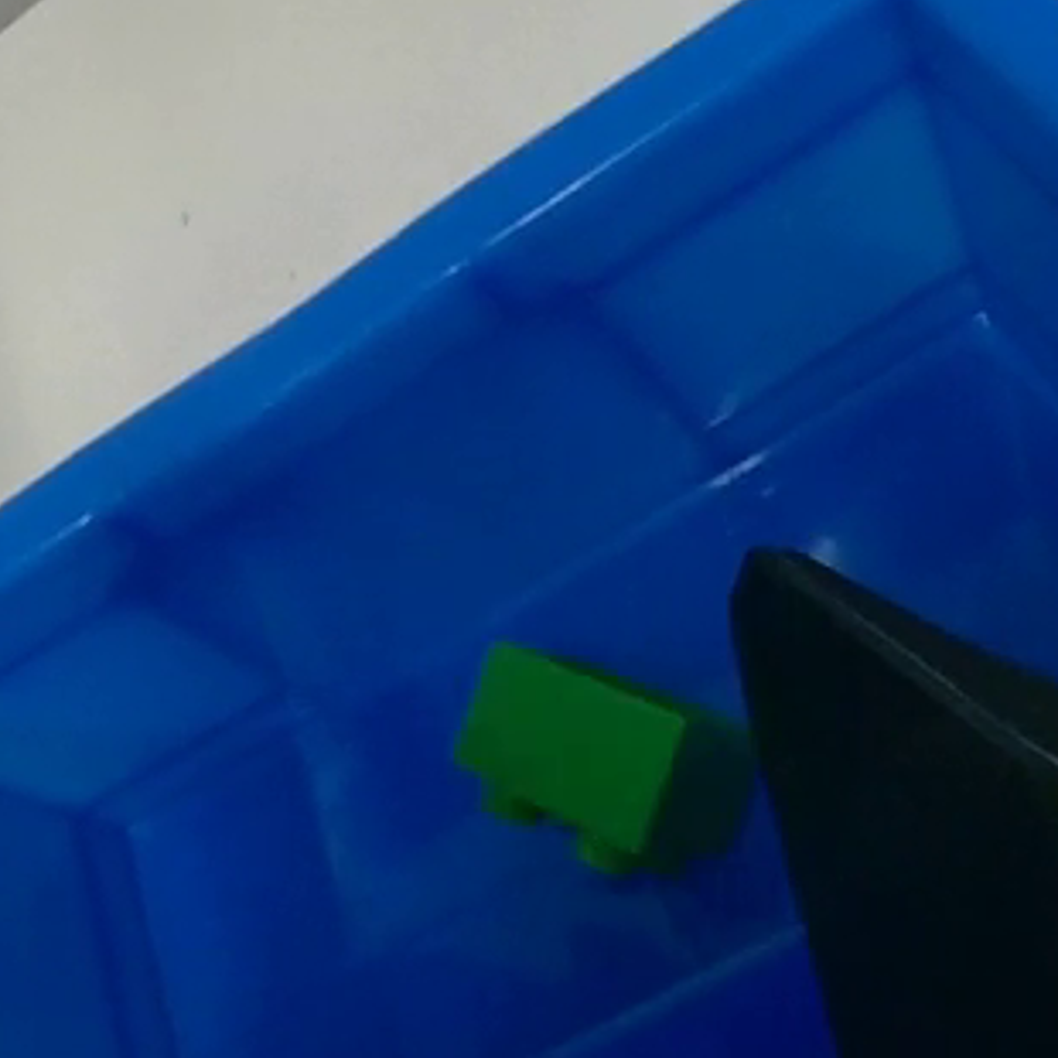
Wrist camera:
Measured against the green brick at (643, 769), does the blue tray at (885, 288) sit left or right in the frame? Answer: right
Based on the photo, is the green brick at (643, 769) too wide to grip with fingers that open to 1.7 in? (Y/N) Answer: N
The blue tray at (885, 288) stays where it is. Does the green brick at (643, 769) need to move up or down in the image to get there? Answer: up
